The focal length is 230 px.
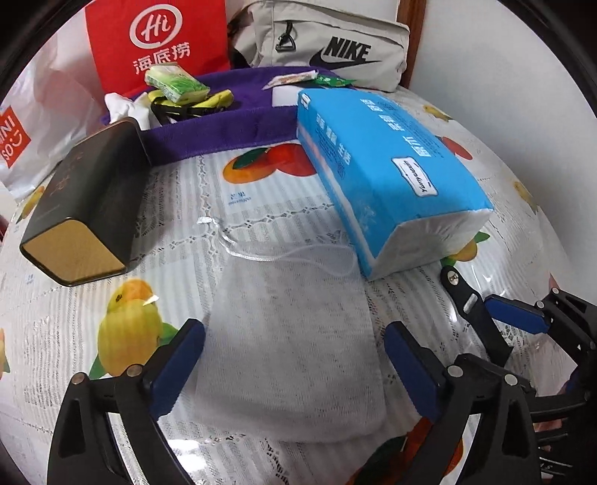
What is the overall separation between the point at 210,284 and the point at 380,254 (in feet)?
0.307

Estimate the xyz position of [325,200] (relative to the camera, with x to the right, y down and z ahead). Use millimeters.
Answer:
(22, -43, 164)

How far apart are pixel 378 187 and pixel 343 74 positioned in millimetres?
365

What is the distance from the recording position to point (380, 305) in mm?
122

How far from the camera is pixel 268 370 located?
0.102 m

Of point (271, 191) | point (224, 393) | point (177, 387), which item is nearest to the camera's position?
point (177, 387)

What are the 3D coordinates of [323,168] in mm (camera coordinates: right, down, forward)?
(21, -66, 156)

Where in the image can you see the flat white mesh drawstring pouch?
[295,347]

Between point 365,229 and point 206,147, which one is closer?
point 365,229

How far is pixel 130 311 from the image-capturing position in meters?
0.112

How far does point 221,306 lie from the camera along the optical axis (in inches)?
4.68

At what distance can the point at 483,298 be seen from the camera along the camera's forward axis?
12.4cm

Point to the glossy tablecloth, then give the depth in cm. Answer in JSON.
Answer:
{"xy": [261, 209], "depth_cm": 15.6}

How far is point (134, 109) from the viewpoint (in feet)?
0.533

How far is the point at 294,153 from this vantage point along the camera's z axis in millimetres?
192

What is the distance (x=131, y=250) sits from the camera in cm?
13.5

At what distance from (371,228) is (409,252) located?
1.04 inches

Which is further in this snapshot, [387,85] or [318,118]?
[387,85]

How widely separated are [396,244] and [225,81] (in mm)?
362
